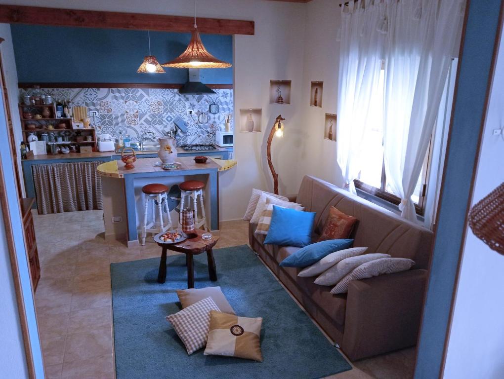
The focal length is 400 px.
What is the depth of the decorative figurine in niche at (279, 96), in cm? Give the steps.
Endpoints: (280, 85), (280, 104)
Physical size ≈ 25.8 cm
Size in the image = 104 − 85 = 19 px
Distance from the camera = focal length × physical size / size in the image = 400 × 25.8 / 19 = 543.2 cm
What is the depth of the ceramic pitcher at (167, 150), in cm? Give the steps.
Endpoints: (167, 136), (167, 164)
Physical size ≈ 35.4 cm
Size in the image = 164 − 136 = 28 px
Distance from the camera = focal length × physical size / size in the image = 400 × 35.4 / 28 = 505.7 cm
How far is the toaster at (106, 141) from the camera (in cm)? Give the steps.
Endpoints: (106, 133), (106, 152)
Physical size ≈ 30.7 cm
Size in the image = 152 − 133 = 19 px
Distance from the camera = focal length × physical size / size in the image = 400 × 30.7 / 19 = 646.3 cm
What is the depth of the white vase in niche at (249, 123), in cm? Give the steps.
Endpoints: (249, 113), (249, 132)
Physical size ≈ 26.6 cm
Size in the image = 132 − 113 = 19 px
Distance from the camera = focal length × physical size / size in the image = 400 × 26.6 / 19 = 560.0 cm
